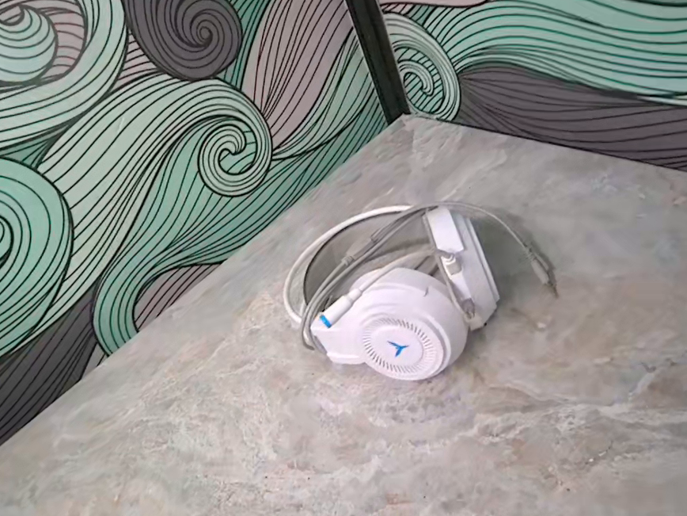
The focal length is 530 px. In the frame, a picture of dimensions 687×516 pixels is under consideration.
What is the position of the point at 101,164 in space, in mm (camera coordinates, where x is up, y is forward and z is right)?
(106, 631, -289)

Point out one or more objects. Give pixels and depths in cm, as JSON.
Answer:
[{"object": "white headphones", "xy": [396, 326], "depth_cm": 40.8}]

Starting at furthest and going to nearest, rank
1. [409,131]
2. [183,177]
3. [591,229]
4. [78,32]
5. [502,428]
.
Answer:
[409,131] → [183,177] → [78,32] → [591,229] → [502,428]

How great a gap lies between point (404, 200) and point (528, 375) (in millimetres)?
275

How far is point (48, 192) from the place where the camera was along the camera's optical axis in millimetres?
608

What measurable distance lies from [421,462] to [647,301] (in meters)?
0.21

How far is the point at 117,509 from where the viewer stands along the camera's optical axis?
479mm

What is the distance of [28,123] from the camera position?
1.883 feet

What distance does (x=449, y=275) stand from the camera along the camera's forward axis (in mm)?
411

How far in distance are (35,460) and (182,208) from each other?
32.1 cm

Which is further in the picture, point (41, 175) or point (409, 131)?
point (409, 131)

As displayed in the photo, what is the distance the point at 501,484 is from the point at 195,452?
0.889ft

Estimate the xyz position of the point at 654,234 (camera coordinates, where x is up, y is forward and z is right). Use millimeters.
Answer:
(20, 474, 271)

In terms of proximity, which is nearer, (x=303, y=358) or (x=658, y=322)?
(x=658, y=322)

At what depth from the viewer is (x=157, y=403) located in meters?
0.56

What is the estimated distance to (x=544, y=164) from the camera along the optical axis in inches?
23.46

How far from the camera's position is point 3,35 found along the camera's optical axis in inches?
21.12

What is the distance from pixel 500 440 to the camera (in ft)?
1.29
